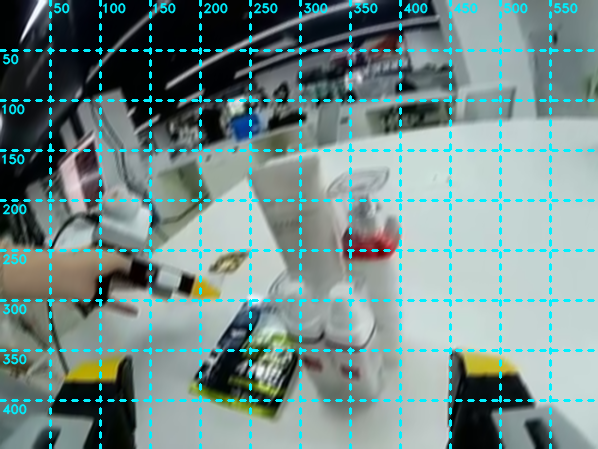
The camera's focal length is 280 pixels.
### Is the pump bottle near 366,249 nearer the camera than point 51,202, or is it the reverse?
the pump bottle near 366,249

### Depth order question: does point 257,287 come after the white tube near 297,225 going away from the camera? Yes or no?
yes

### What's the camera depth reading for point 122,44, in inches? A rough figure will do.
about 107 inches

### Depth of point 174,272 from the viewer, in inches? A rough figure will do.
about 13 inches

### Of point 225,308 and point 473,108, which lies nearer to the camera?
point 225,308

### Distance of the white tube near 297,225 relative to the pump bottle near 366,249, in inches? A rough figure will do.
about 2 inches

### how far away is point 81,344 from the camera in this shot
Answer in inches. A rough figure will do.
about 15 inches

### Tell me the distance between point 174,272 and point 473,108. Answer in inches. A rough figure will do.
about 49 inches

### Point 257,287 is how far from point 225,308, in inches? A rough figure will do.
about 2 inches

